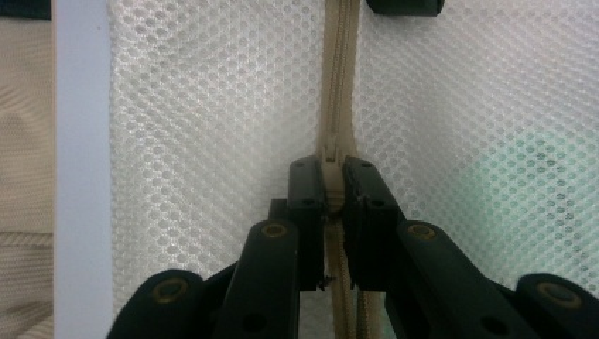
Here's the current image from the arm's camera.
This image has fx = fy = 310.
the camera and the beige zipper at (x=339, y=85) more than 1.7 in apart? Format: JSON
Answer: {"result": true}
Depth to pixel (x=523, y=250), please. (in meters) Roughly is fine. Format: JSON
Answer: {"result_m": 0.12}
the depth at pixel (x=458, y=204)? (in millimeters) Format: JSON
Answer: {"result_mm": 121}
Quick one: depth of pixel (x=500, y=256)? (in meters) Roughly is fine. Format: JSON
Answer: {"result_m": 0.12}
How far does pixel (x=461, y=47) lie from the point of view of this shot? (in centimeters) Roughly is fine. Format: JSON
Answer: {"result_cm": 12}
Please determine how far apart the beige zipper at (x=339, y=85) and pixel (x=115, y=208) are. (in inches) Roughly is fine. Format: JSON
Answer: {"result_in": 4}
